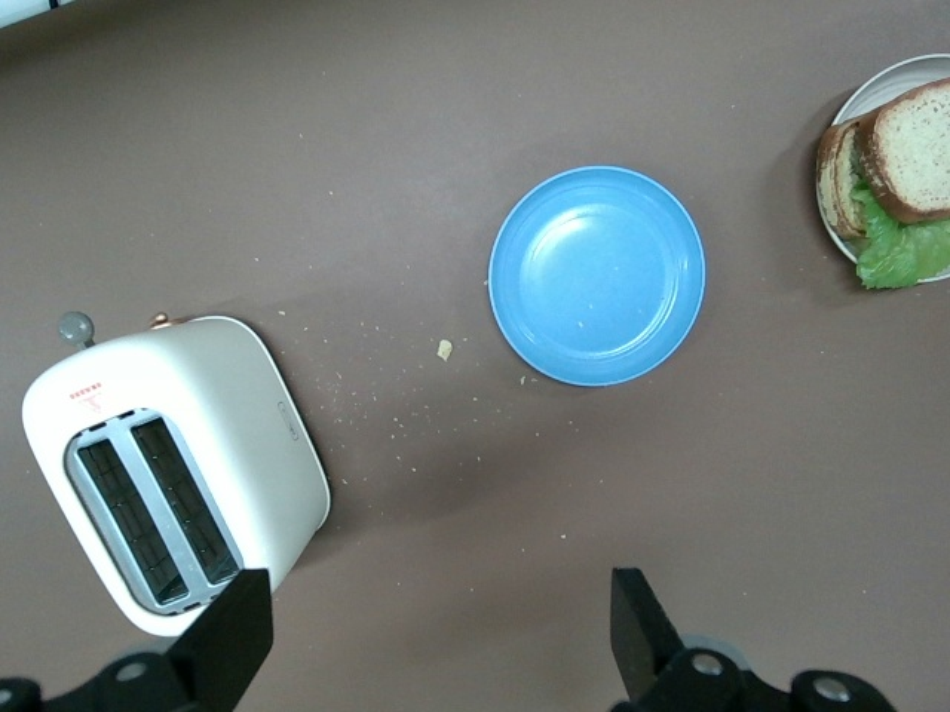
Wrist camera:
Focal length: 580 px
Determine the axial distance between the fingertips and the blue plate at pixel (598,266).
38.6cm
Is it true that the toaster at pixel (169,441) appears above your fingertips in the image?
yes
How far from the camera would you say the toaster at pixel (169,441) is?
43.1cm
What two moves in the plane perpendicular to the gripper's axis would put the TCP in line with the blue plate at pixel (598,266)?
right by 12.1cm, up by 11.9cm
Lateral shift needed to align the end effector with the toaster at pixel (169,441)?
left by 22.4cm
